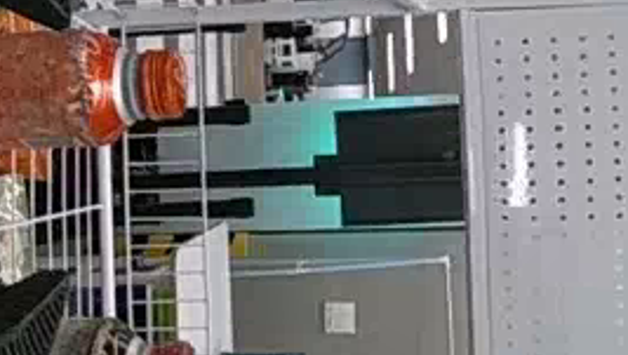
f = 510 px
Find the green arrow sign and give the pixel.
green arrow sign not found

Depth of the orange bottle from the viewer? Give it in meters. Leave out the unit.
0.24

